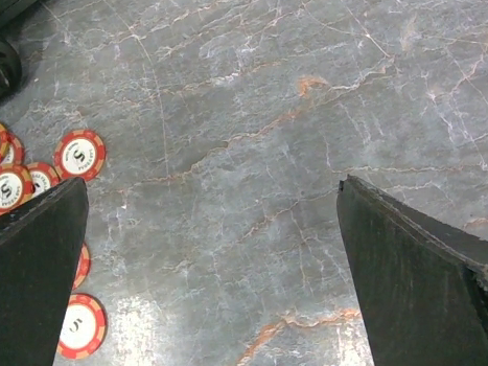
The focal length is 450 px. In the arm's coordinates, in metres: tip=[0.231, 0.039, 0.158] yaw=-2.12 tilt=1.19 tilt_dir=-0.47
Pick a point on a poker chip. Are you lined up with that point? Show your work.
Poker chip: at (80, 154)
Going straight down, the gripper lands at: (260, 227)
Offset right in the image: about -0.129 m
Offset up in the image: about 0.054 m
Image right, in the arm's axes = (cos(yaw), sin(yaw)) = (cos(-2.12), sin(-2.12)) = (-0.522, -0.853)
Image up, in the arm's axes = (-sin(yaw), cos(yaw)) = (0.853, -0.522)
Move = offset right * image right + offset up * image up = -0.129 * (-0.522, -0.853) + 0.054 * (0.853, -0.522) = (0.113, 0.082) m
Goal = tip + move = (0.231, 0.039) + (0.113, 0.082) = (0.344, 0.121) m
Length of the move = sqrt(0.113^2 + 0.082^2) = 0.140 m
Lined up (within 0.02 m)? 0.140 >= 0.02, so no
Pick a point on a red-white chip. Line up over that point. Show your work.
Red-white chip: at (7, 184)
Going straight down, the gripper lands at: (260, 227)
Offset right in the image: about -0.183 m
Offset up in the image: about 0.033 m
Image right, in the arm's axes = (cos(yaw), sin(yaw)) = (cos(-2.12), sin(-2.12)) = (-0.522, -0.853)
Image up, in the arm's axes = (-sin(yaw), cos(yaw)) = (0.853, -0.522)
Move = offset right * image right + offset up * image up = -0.183 * (-0.522, -0.853) + 0.033 * (0.853, -0.522) = (0.124, 0.139) m
Goal = tip + move = (0.231, 0.039) + (0.124, 0.139) = (0.355, 0.178) m
Length of the move = sqrt(0.124^2 + 0.139^2) = 0.186 m
Already lined up (within 0.02 m)? 0.186 >= 0.02, so no
